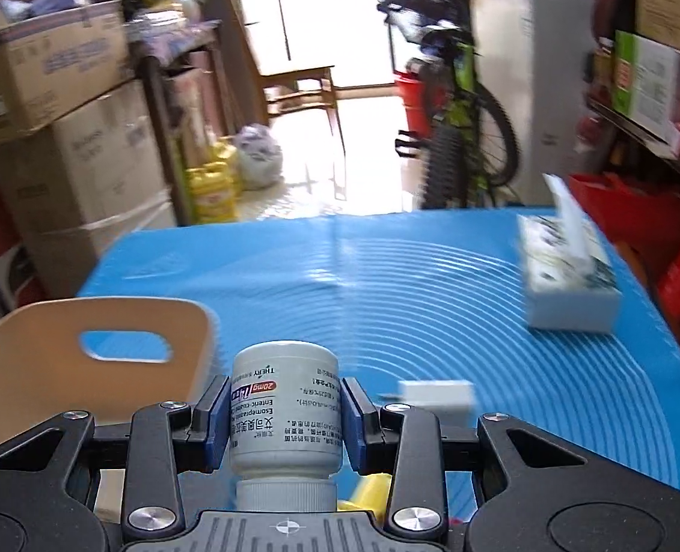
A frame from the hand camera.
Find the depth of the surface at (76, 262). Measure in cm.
96.4
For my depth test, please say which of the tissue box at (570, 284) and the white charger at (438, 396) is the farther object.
tissue box
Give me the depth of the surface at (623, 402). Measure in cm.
31.9
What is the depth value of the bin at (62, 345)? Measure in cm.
31.7
